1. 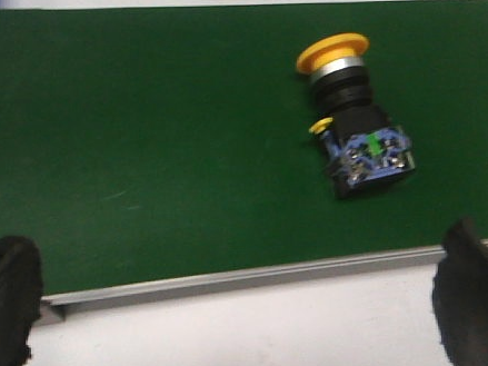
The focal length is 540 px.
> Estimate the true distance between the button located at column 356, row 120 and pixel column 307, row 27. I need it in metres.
0.074 m
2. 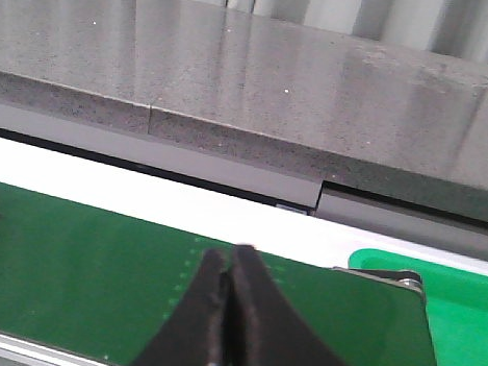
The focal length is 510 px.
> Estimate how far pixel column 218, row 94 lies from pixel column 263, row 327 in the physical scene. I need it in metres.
0.604 m
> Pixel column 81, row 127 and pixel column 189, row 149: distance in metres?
0.138 m
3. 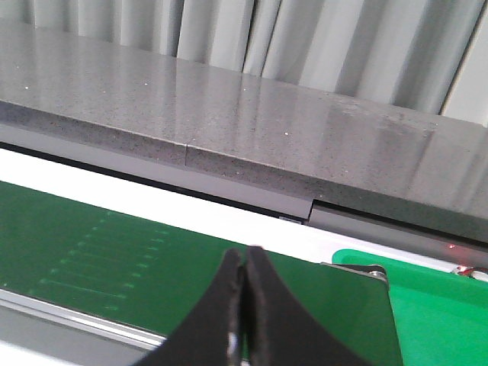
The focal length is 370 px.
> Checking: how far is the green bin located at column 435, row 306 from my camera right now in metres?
0.503 m
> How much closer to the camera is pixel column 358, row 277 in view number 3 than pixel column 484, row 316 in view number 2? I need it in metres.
0.107 m
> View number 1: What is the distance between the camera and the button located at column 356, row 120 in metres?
0.273 m
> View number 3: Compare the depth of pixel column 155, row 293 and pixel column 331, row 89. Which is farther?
pixel column 331, row 89
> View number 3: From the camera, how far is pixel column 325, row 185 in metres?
0.585 m
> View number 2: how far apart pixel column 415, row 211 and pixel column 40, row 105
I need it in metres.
0.471 m
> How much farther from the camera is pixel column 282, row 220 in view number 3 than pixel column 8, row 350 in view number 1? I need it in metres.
0.527 m
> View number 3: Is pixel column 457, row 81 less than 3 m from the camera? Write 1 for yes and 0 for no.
1
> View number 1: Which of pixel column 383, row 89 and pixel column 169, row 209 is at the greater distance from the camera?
pixel column 383, row 89
